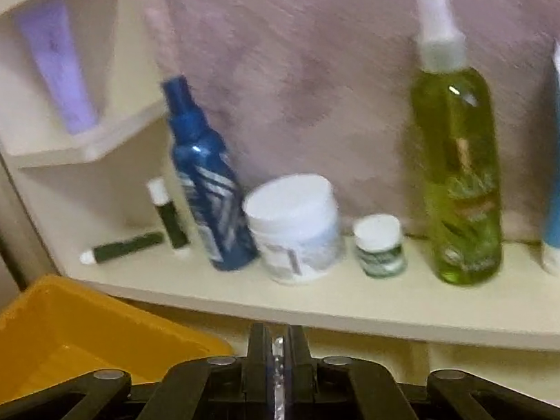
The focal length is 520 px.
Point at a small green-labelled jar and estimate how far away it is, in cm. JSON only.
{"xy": [377, 236], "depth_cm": 34.4}
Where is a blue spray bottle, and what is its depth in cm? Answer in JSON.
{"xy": [201, 161], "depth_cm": 37.4}
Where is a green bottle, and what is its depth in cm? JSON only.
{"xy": [450, 96], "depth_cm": 27.0}
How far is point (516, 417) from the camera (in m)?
0.072
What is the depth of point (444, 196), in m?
0.295
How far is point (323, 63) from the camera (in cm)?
33.4
